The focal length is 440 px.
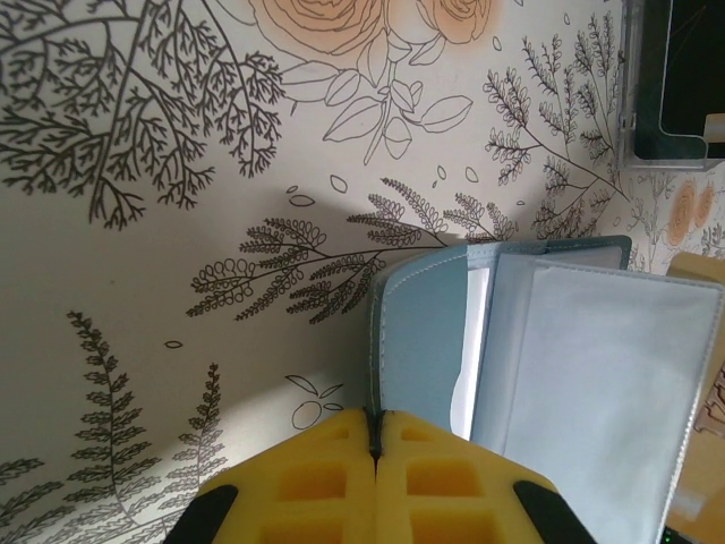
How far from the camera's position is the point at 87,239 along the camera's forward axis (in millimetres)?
73

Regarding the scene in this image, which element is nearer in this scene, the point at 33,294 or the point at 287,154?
the point at 33,294

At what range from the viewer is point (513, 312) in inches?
5.19

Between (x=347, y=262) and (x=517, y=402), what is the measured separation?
0.07 meters

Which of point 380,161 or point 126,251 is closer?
point 126,251

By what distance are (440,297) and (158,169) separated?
80 mm

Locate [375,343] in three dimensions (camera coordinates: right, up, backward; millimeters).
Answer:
(2, -16, -100)

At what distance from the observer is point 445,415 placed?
13.8 centimetres

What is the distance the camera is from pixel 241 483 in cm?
6.3

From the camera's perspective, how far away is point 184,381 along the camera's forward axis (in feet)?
0.29

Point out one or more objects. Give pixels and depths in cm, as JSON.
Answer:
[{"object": "flowered table", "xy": [136, 283], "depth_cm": 8.0}]

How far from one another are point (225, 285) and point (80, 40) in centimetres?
4.7

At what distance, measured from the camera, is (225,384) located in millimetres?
96

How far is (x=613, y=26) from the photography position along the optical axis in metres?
0.16

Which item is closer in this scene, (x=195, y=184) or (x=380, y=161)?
(x=195, y=184)

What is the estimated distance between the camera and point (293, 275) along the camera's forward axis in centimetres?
10.0

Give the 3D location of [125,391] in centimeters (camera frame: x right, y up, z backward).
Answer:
(-4.6, -2.2, -8.3)

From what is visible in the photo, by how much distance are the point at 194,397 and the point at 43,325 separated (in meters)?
0.03
